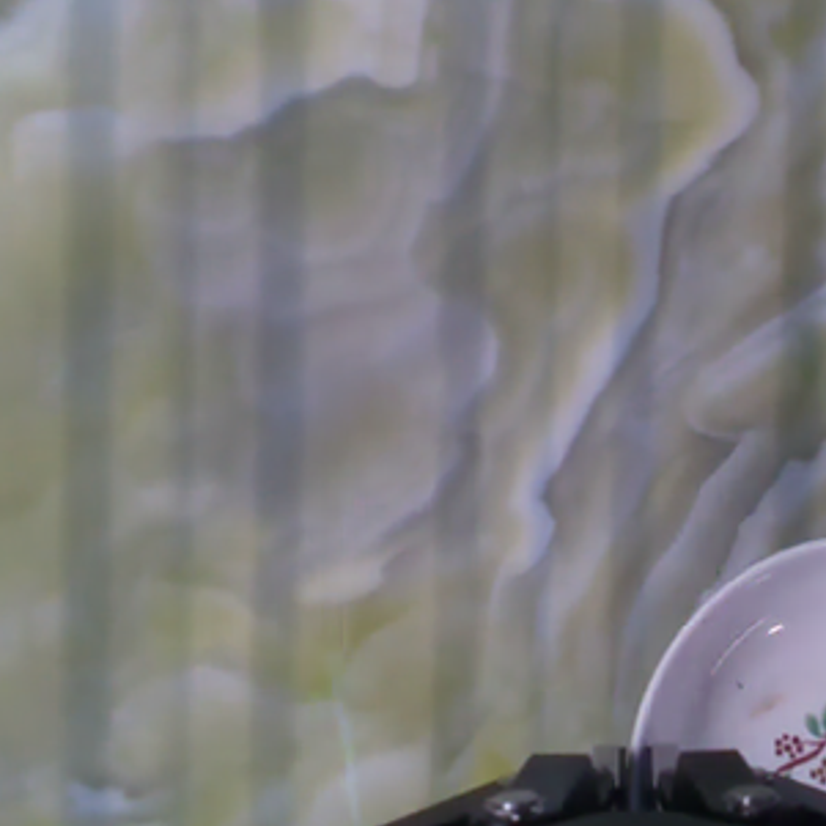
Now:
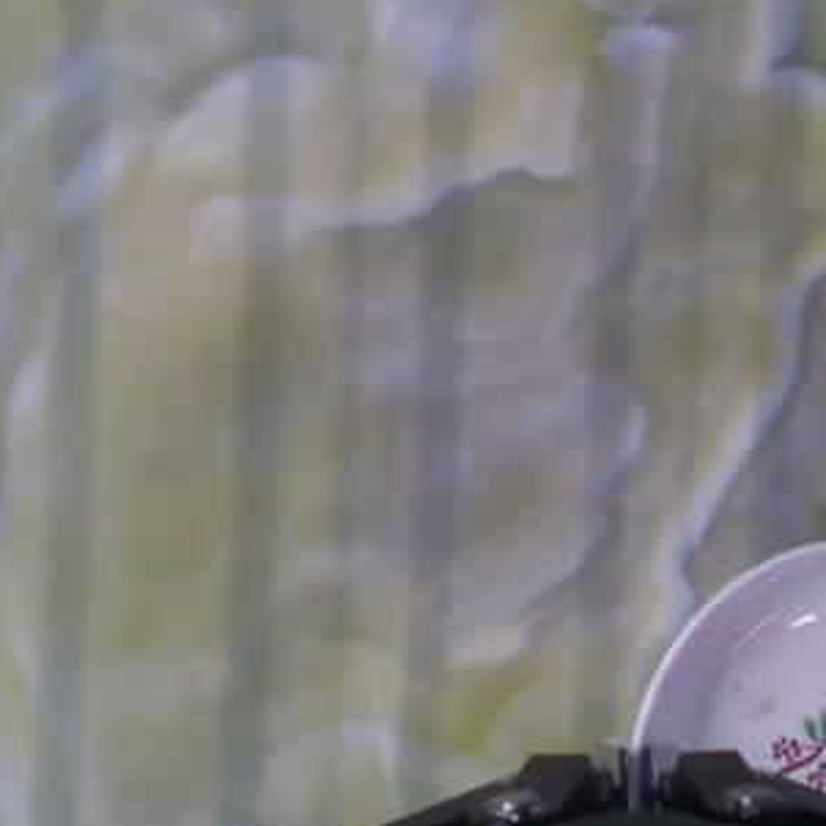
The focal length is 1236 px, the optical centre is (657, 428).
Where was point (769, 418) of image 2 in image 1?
[632, 338]
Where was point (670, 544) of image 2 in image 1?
[530, 472]
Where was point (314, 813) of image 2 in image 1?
[166, 764]
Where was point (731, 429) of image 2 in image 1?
[592, 350]
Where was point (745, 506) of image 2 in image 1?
[609, 429]
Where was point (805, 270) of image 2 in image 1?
[665, 183]
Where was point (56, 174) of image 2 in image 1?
out of view
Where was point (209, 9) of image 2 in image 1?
out of view
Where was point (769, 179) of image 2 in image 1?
[625, 89]
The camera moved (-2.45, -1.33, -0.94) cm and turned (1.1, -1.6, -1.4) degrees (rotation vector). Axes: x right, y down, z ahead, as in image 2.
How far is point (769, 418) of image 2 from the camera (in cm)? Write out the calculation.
Match in image 1: (632, 338)
Lens distortion: small
Corrected for the turn = (632, 338) rotated by (-1.1, 1.6, 1.4) degrees = (668, 362)
Parallax in x = 668 - 769 = -101 px
Pixels from centre = 668 - 657 = 11 px
Depth = (focal length * move right - pixels from centre * move ahead) / parallax = (1236 * (-2.45) - 11 * (-0.94)) / (-101) = (-3028.2 - (-10.34)) / (-101) = -3017.86 / (-101) = 29.9 cm
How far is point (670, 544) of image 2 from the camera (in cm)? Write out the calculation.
Match in image 1: (530, 472)
Lens distortion: small
Corrected for the turn = (530, 472) rotated by (-1.1, 1.6, 1.4) degrees = (563, 493)
Parallax in x = 563 - 670 = -107 px
Pixels from centre = 563 - 657 = -94 px
Depth = (focal length * move right - pixels from centre * move ahead) / parallax = (1236 * (-2.45) - (-94) * (-0.94)) / (-107) = (-3028.2 - 88.36) / (-107) = -3116.56 / (-107) = 29.1 cm
